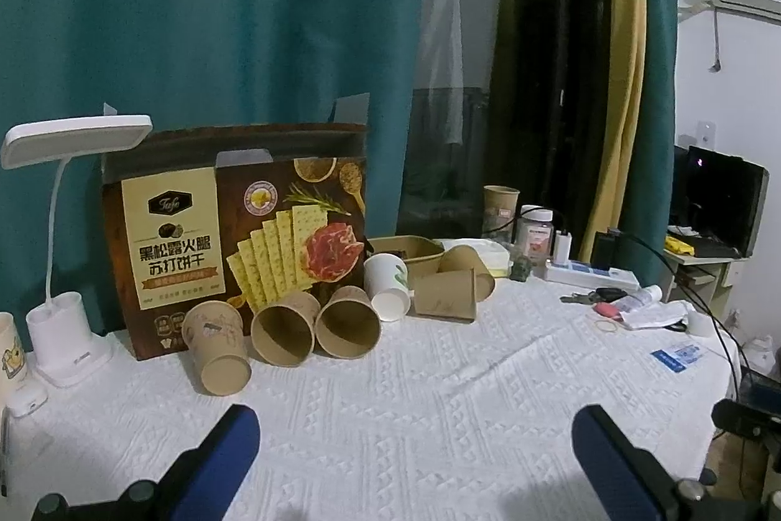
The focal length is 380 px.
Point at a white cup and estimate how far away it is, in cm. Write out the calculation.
Pixel: (385, 274)
Edges: (382, 252), (391, 321)
Size in the image = √((391 - 382)² + (321 - 252)²) = 70 px
Actual size ≈ 10.4 cm
Depth = focal length × actual size / size in the image = 380 × 10.4 / 70 = 56.5 cm
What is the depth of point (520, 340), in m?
0.504
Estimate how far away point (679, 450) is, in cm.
30.6
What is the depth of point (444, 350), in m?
0.471
